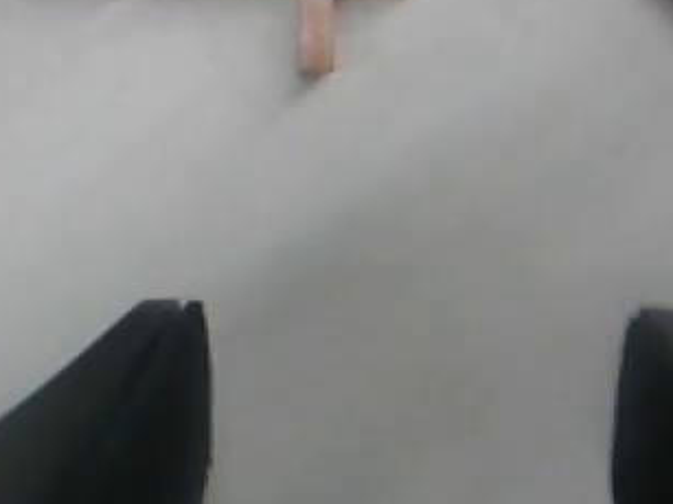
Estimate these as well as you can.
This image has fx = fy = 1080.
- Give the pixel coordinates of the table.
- (389, 174)
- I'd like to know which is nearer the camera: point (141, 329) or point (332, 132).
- Point (141, 329).
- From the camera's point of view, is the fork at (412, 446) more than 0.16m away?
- No fork in this image.
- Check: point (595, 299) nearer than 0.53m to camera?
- Yep.
